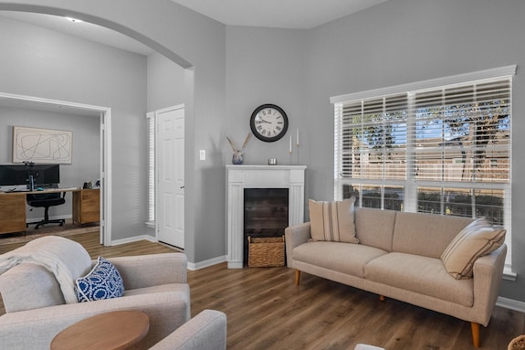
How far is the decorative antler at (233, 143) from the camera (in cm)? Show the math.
Opposite edges: (226, 139), (251, 134)
Physical size ≈ 34.4 cm
Apparent size = √((251 − 226)² + (139 − 134)²) = 25 px
Focal length ≈ 310 px
Distance = focal length × physical size ÷ apparent size = 310 × 34.4 ÷ 25 = 426.6 cm
